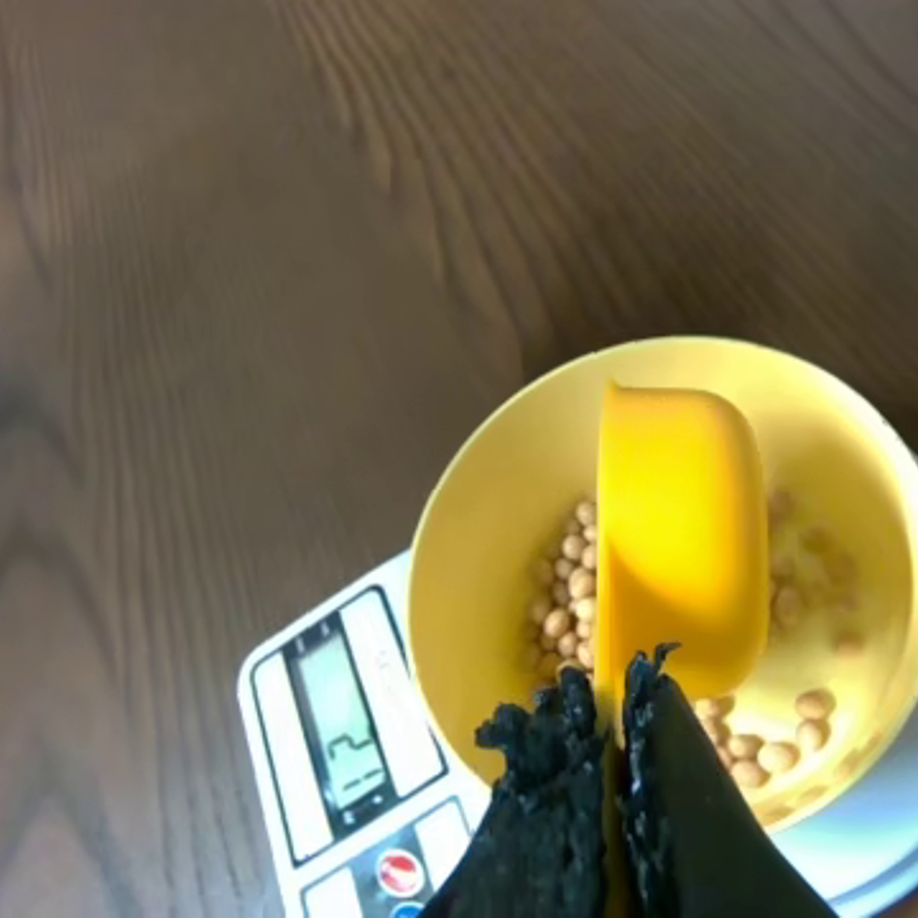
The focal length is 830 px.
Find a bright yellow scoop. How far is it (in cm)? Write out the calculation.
Position in the image: (682, 590)
Opposite edges: (596, 549), (765, 551)
Size in pixels = √((765 − 596)² + (551 − 549)²) = 169 px
Physical size ≈ 3.1 cm
Distance = focal length × physical size ÷ size in pixels = 830 × 3.1 ÷ 169 = 15.2 cm
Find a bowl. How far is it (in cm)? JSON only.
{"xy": [858, 648], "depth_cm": 19.3}
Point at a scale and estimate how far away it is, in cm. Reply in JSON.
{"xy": [371, 799], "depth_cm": 23.8}
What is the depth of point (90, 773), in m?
0.289
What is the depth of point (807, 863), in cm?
18.7
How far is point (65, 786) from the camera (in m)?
0.289
